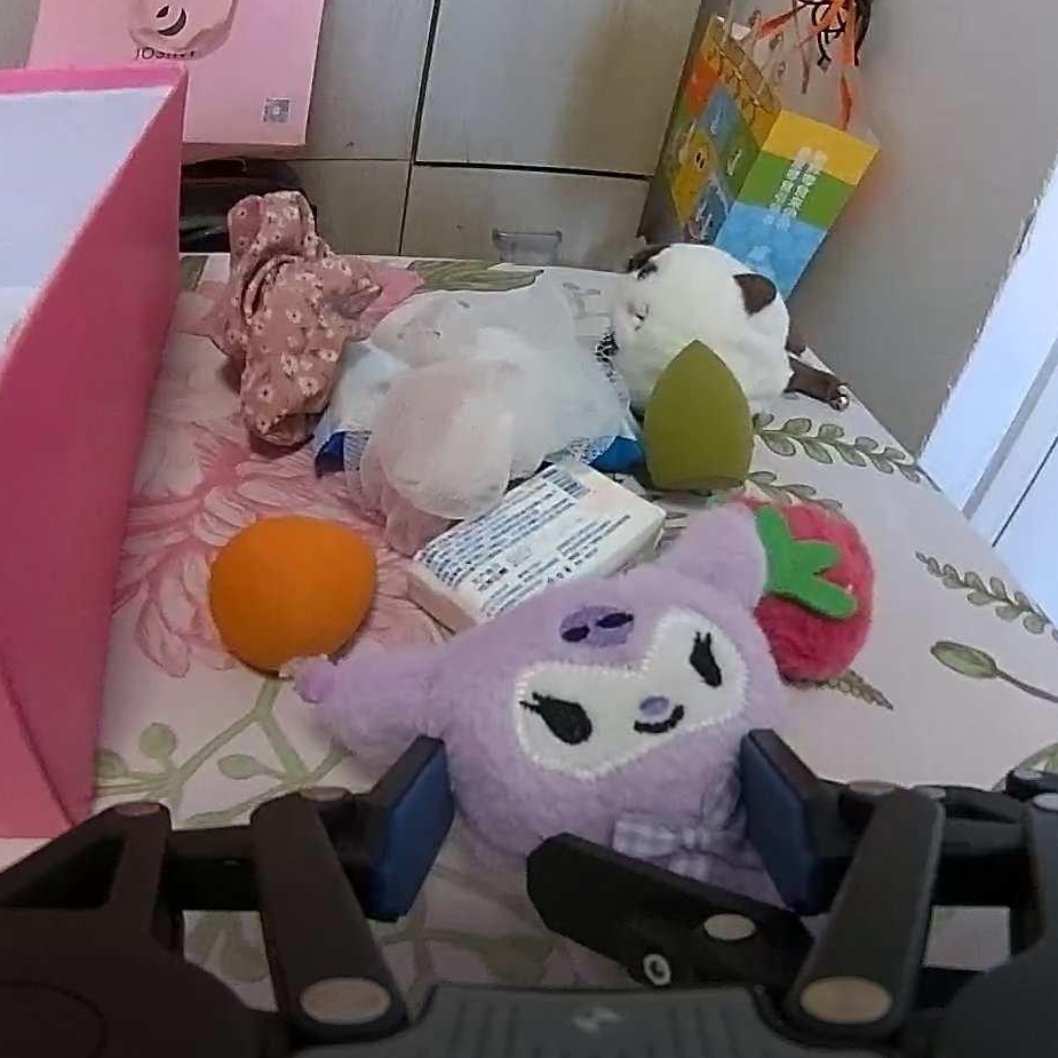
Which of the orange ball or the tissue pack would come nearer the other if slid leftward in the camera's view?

the tissue pack

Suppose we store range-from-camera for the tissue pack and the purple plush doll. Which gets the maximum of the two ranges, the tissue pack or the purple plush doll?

the tissue pack

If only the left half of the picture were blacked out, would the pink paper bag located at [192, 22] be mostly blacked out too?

yes

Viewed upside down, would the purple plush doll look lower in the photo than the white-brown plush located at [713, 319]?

no

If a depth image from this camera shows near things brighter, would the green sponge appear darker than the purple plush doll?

yes

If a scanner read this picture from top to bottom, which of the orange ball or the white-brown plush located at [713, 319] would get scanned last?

the orange ball

